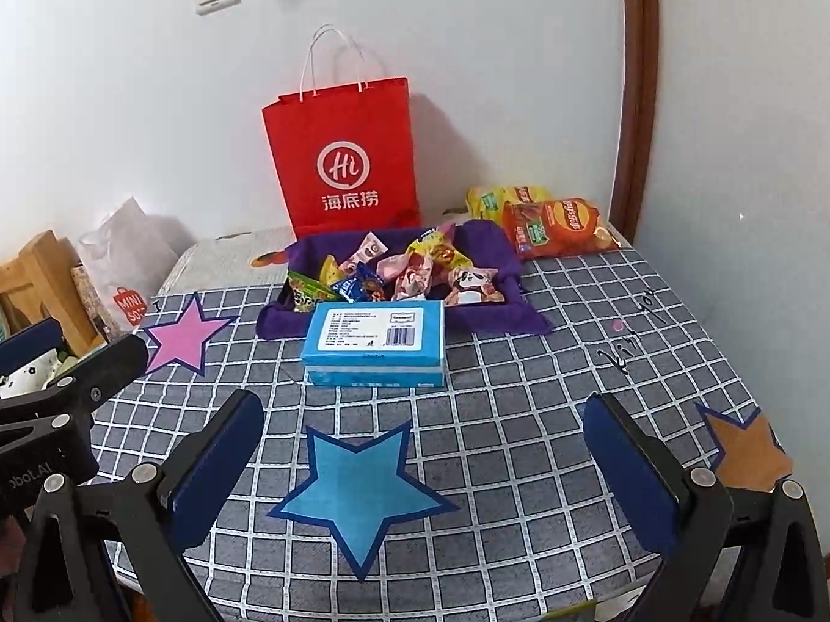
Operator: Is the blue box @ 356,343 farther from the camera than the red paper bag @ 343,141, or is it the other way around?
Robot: the red paper bag
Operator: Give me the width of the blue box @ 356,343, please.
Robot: roughly 3.8 inches
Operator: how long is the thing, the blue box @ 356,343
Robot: roughly 6.1 inches
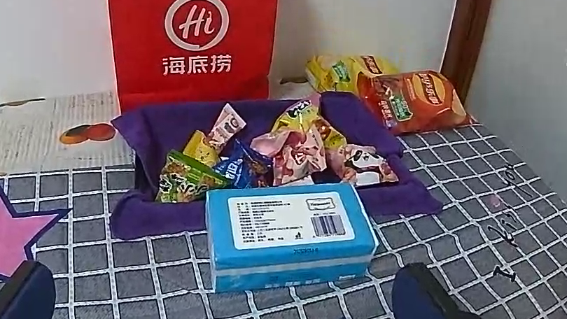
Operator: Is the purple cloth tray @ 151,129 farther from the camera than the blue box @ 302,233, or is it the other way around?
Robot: the purple cloth tray
